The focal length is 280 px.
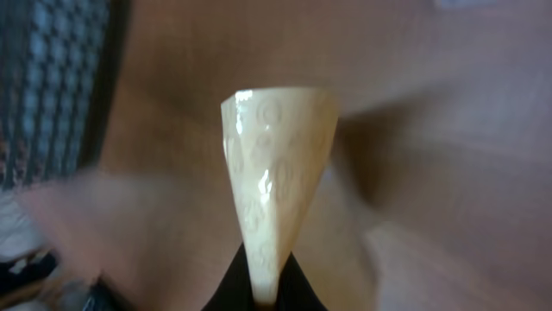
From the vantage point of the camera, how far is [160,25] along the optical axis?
0.423m

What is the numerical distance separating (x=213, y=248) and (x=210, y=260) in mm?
19

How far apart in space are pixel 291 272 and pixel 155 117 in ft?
1.376

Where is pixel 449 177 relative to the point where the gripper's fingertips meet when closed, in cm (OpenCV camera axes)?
(15.8, -1.4, 15.4)

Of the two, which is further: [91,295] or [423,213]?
[91,295]

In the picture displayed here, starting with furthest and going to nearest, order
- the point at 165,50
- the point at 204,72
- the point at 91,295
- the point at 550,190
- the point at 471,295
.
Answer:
the point at 91,295, the point at 165,50, the point at 204,72, the point at 471,295, the point at 550,190

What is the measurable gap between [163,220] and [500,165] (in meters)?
0.427

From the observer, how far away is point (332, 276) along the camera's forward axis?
30.5cm

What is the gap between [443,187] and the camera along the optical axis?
25.1 cm

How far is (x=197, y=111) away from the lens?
39.2cm

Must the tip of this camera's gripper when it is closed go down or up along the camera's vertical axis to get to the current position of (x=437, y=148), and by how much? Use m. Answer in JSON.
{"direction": "up", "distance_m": 0.040}

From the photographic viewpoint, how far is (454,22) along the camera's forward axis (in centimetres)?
24.3

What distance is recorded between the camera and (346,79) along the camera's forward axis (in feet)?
0.955

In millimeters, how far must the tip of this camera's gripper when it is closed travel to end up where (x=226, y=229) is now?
295

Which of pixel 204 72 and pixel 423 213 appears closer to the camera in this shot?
pixel 423 213

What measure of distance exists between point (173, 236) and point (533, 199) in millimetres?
424

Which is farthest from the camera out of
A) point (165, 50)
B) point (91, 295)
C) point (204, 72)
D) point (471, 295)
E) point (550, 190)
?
point (91, 295)

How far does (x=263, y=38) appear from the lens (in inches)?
13.29

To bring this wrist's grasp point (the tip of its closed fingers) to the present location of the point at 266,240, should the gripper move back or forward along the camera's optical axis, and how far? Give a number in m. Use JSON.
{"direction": "back", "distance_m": 0.022}

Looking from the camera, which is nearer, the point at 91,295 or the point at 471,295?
the point at 471,295

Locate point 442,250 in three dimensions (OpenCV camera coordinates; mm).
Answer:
(154, 88, 254)

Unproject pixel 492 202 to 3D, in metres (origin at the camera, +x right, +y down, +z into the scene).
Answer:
(0.186, 0.041, 0.234)

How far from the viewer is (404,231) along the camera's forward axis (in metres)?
0.268

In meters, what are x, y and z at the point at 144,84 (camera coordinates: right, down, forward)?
(-0.206, -0.112, 0.445)

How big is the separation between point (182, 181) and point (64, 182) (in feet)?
1.152

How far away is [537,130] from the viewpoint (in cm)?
21.9

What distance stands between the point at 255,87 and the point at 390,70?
0.506 feet
